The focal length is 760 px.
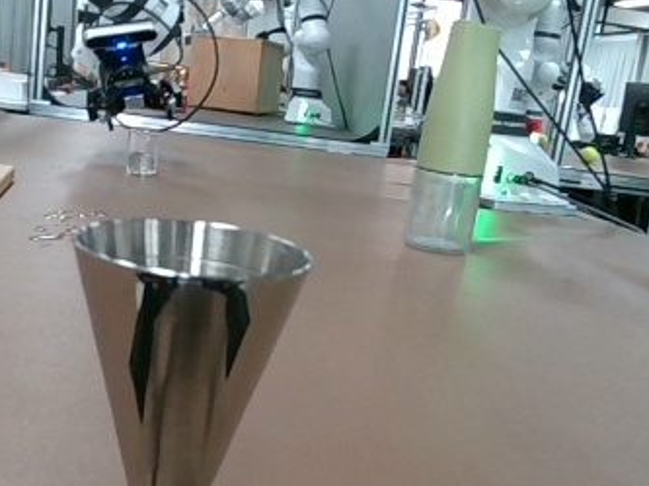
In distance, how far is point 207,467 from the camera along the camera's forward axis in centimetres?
15.2

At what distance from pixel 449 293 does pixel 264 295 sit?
0.516 meters

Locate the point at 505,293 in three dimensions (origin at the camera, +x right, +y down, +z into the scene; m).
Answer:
(0.154, 0.044, 0.671)

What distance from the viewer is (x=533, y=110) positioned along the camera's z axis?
4.211 ft

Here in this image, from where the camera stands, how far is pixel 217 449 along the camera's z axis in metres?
0.151

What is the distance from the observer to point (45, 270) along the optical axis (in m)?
0.520

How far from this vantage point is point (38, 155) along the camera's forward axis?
1124 millimetres

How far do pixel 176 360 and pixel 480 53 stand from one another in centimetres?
70.2

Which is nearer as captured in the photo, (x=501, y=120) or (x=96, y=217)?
(x=96, y=217)

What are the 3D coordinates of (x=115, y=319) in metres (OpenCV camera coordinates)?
(-0.038, 0.014, 0.135)

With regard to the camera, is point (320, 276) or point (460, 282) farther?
point (460, 282)

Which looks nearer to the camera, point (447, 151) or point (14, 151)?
point (447, 151)

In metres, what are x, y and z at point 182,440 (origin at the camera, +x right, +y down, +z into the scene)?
(-0.028, 0.038, 0.144)

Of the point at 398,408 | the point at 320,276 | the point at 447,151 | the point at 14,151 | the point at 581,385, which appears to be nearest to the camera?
the point at 398,408

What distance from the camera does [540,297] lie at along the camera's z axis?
673 mm

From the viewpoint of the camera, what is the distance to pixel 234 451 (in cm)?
30.7

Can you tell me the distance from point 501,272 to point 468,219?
8.0 centimetres

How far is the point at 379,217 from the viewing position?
3.226 ft

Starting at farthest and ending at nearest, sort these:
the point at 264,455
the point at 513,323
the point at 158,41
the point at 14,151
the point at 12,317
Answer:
the point at 14,151, the point at 158,41, the point at 513,323, the point at 12,317, the point at 264,455

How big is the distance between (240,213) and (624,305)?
1.334 ft

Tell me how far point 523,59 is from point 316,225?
551 mm

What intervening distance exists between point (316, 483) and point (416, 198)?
555mm

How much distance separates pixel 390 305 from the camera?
0.577 meters
